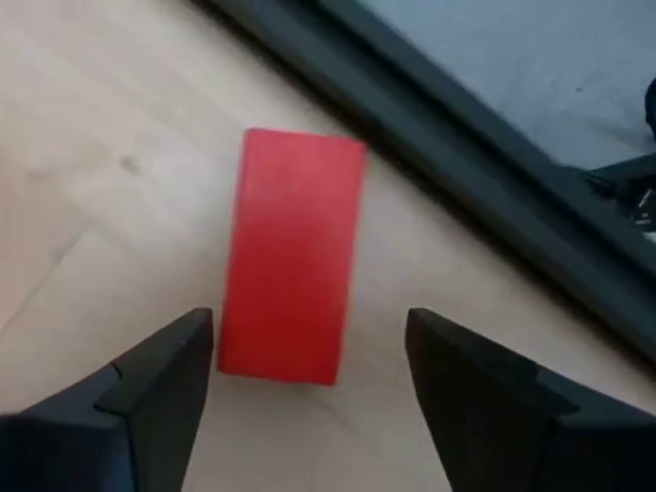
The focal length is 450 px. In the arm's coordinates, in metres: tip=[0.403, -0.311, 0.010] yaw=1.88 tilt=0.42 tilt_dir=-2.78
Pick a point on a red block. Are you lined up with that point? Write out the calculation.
Red block: at (291, 253)
Where the gripper would land: (309, 322)
Gap right in the image ≈ -0.004 m
Gap up in the image ≈ 0.016 m
Image right, in the arm's axes = (cos(yaw), sin(yaw)) = (cos(1.88), sin(1.88)) = (-0.304, 0.953)
Image up, in the arm's axes = (-sin(yaw), cos(yaw)) = (-0.953, -0.304)
Move = gap right · image right + gap up · image up = -0.004 · (-0.304, 0.953) + 0.016 · (-0.953, -0.304) = (-0.014, -0.009) m
Target = tip + move = (0.403, -0.311) + (-0.014, -0.009) = (0.389, -0.320) m
Length of the move = √((-0.014)² + (-0.009)²) = 0.017 m
Lined up (within 0.02 m)? 0.017 < 0.02, so yes
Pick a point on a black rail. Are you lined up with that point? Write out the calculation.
Black rail: at (469, 178)
Where the gripper would land: (309, 322)
Gap right in the image ≈ 0.036 m
Gap up in the image ≈ 0.034 m
Image right, in the arm's axes = (cos(yaw), sin(yaw)) = (cos(1.88), sin(1.88)) = (-0.304, 0.953)
Image up, in the arm's axes = (-sin(yaw), cos(yaw)) = (-0.953, -0.304)
Move = gap right · image right + gap up · image up = 0.036 · (-0.304, 0.953) + 0.034 · (-0.953, -0.304) = (-0.043, 0.024) m
Target = tip + move = (0.403, -0.311) + (-0.043, 0.024) = (0.360, -0.287) m
Length of the move = √((-0.043)² + 0.024²) = 0.049 m
Lined up (within 0.02 m)? 0.049 ≥ 0.02, so no
